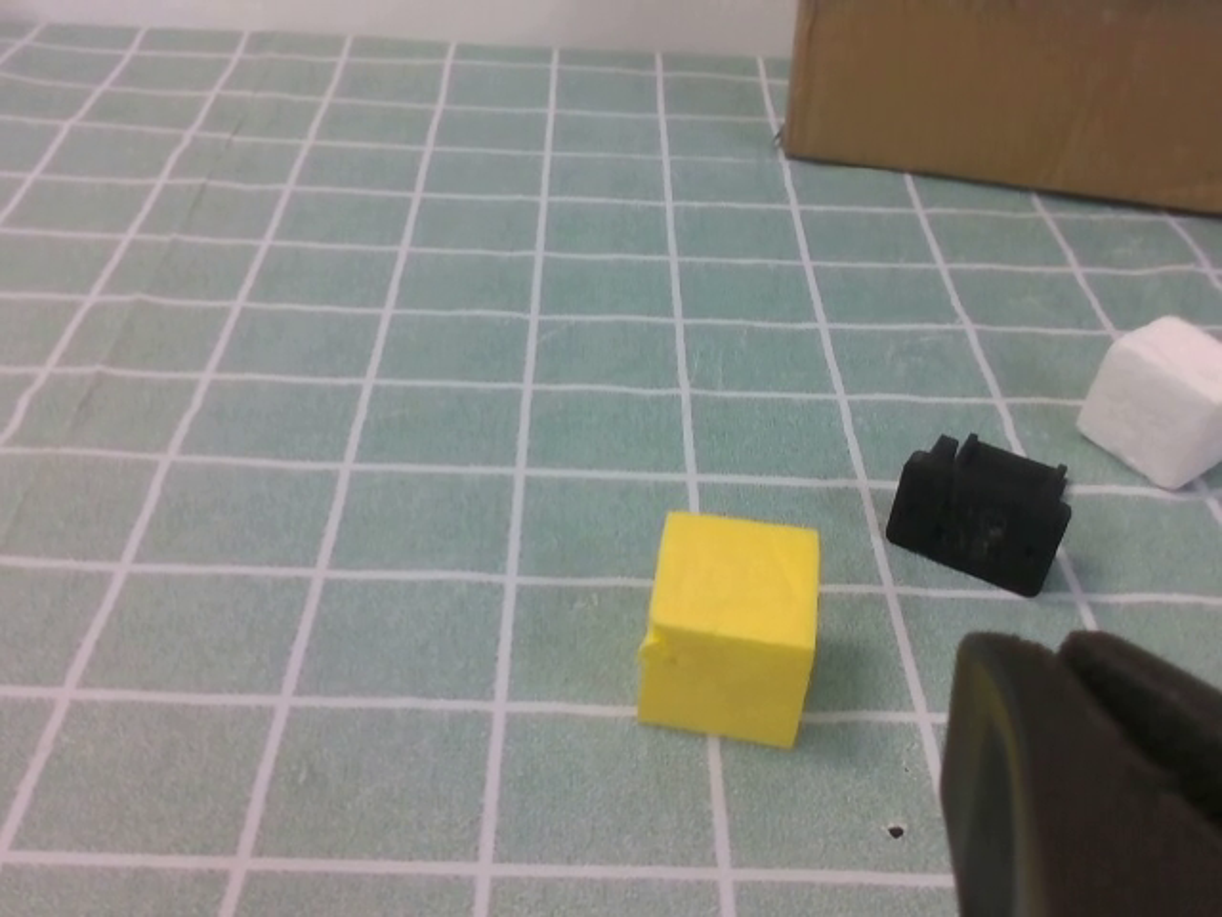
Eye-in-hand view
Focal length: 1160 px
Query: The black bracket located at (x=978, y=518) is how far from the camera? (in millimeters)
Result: The depth is 291 millimeters.
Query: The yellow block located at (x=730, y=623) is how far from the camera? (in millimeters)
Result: The depth is 239 millimeters.
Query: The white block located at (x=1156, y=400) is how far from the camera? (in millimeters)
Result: The depth is 319 millimeters.
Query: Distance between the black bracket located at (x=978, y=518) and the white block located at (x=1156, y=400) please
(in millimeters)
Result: Just about 71 millimeters.
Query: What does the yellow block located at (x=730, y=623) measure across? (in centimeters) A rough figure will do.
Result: Maybe 4 centimeters.
